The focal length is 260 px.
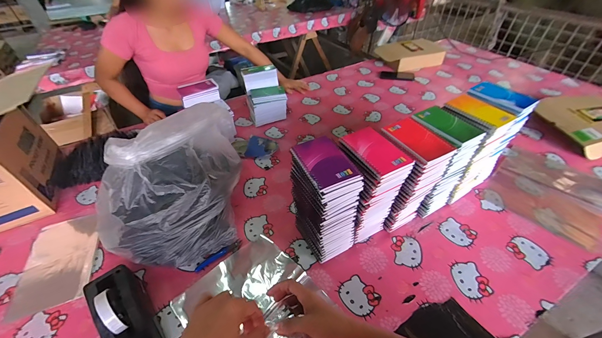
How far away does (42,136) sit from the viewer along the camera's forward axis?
871 mm

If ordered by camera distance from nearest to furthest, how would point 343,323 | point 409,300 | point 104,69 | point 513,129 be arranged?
point 343,323, point 409,300, point 513,129, point 104,69

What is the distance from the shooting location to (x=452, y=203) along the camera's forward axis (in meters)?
0.765

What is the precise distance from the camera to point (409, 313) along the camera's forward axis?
0.552m

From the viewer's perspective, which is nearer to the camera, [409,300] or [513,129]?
[409,300]

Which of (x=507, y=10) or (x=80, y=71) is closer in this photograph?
(x=507, y=10)

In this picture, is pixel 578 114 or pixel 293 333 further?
pixel 578 114

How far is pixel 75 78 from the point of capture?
1715mm

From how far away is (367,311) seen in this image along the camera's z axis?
1.819 feet

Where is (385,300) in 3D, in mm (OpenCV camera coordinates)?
(187, 291, 572)

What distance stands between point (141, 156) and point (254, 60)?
900mm

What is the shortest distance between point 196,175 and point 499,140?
2.502 feet

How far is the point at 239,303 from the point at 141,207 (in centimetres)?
35.5

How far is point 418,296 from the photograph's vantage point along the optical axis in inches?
22.65

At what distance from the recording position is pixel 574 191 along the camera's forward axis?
809 millimetres

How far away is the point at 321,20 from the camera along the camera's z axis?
91.53 inches

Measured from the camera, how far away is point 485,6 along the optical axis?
5.293 feet

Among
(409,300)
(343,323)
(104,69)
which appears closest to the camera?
(343,323)

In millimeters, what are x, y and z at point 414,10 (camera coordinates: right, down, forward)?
(811, -1138, 1852)

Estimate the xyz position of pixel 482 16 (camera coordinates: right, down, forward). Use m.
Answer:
(1.131, -0.949, 1.609)

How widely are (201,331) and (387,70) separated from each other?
1480 millimetres

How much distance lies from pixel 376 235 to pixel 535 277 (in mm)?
373

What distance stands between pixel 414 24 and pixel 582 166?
1.552 metres
